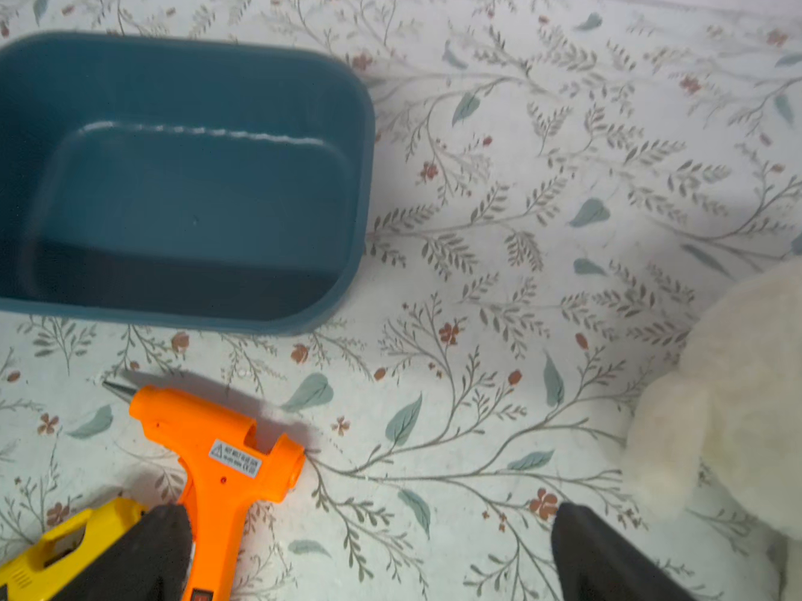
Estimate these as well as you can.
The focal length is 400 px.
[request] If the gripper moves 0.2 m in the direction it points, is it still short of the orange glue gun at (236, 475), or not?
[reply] Nope
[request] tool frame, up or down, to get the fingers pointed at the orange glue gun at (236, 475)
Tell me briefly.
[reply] The gripper should go down.
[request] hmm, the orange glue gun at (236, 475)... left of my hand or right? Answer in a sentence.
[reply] Measured against the claw, the orange glue gun at (236, 475) lies left.
